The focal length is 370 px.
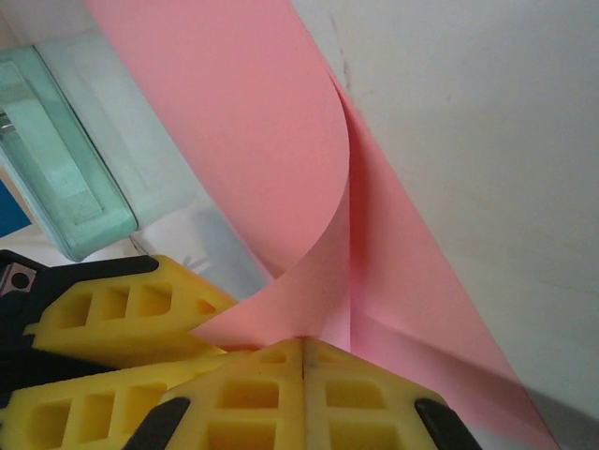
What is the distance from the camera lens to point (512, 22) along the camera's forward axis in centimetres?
4.2

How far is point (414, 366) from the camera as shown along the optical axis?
10.0 cm

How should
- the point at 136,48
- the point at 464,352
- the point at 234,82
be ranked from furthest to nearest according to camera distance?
the point at 136,48 → the point at 234,82 → the point at 464,352

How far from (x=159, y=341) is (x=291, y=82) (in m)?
0.074

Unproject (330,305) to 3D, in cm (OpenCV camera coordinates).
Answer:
(0.8, 2.0, 9.4)

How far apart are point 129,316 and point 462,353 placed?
8.6 cm

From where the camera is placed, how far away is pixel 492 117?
0.162 ft

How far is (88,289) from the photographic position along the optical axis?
11.0cm

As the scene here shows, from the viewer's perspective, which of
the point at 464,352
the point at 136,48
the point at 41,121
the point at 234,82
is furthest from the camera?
the point at 41,121

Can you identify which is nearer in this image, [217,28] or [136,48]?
[217,28]

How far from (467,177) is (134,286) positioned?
0.094m

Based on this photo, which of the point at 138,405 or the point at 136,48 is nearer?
the point at 138,405

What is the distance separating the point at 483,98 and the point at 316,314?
6.3cm

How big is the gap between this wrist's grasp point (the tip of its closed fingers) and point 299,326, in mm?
8

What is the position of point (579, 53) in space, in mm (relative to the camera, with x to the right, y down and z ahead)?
(30, -18, 39)

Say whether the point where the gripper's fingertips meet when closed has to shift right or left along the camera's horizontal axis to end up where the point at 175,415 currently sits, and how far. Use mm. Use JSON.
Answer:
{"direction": "left", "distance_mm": 21}

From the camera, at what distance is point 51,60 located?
15.59 inches

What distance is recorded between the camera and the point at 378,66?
0.197 feet

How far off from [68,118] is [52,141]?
3.2 cm

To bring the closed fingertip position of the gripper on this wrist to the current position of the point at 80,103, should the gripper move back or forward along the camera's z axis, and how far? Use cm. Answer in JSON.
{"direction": "forward", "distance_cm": 29.0}

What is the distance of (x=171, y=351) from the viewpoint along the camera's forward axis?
0.333ft

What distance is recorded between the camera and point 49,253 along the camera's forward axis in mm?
635

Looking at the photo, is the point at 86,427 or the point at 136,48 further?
the point at 136,48

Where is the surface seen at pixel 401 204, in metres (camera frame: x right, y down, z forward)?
(0.020, -0.004, 0.072)

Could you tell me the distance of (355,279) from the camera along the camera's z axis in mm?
102

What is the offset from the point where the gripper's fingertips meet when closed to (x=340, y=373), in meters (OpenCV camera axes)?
(0.007, -0.004, -0.022)
